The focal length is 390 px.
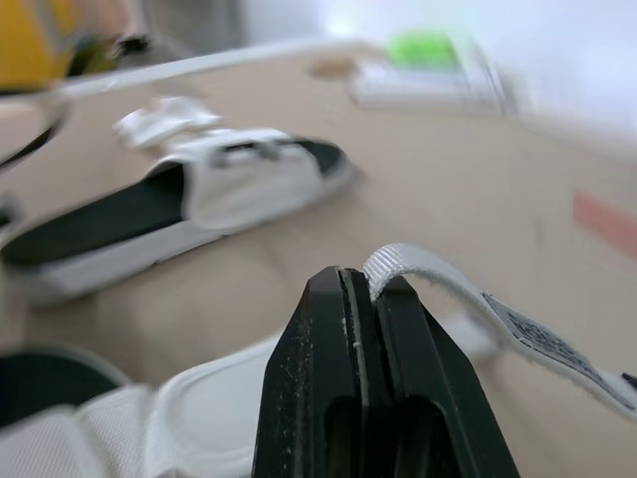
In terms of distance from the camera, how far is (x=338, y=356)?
0.062 metres

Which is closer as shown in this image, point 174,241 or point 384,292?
point 384,292

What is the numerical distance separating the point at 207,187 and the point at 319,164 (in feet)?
0.320

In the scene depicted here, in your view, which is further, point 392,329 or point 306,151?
point 306,151

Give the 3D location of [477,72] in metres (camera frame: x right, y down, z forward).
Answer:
(0.219, -0.237, 0.539)

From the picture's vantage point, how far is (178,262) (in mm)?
268

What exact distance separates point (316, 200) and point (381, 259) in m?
0.242

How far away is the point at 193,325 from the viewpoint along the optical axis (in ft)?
0.734

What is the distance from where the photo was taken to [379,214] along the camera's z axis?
0.304 meters

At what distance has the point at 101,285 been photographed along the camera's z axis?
0.252 m

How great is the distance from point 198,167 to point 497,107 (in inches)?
15.61

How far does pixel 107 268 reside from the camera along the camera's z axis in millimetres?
251

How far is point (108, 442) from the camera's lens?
13.6 centimetres

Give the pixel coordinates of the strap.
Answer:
[445, 271]

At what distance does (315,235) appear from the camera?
28.6 centimetres

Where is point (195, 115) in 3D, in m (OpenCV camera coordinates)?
(-0.116, -0.119, 0.362)

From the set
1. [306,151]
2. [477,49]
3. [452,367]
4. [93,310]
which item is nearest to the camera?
[452,367]

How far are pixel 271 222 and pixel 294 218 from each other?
0.018 metres
